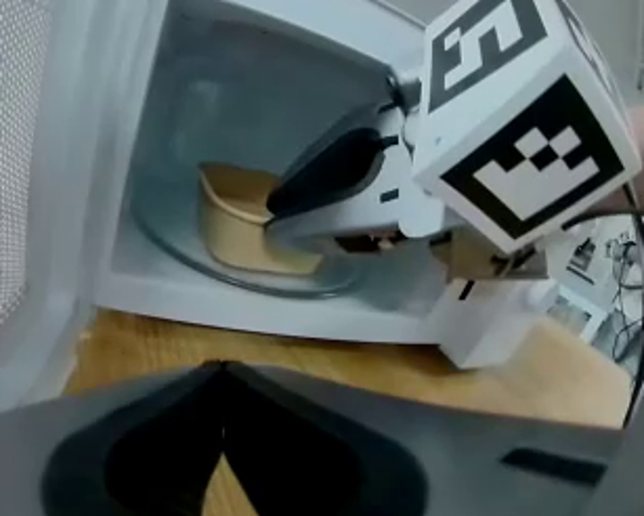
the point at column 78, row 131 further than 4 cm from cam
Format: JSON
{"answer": true}
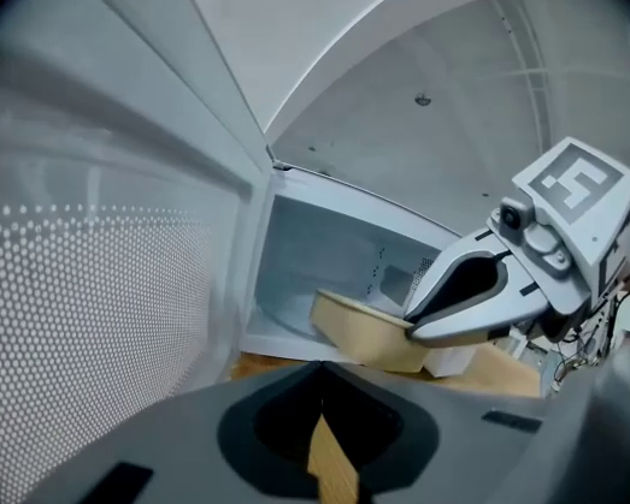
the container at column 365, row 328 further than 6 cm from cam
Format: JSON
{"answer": true}
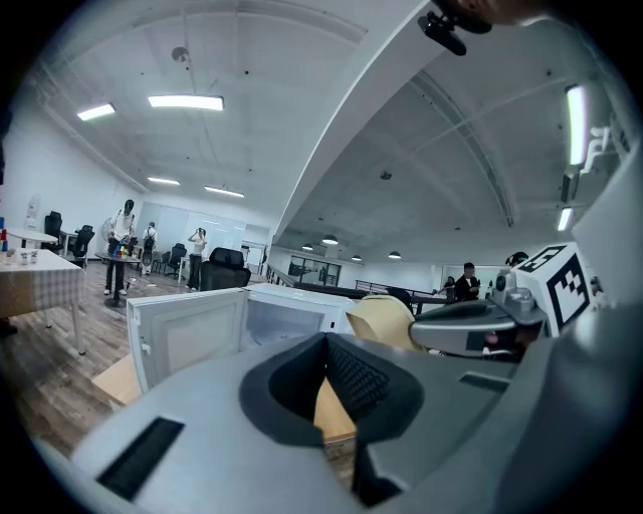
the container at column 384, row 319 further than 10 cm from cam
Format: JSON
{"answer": true}
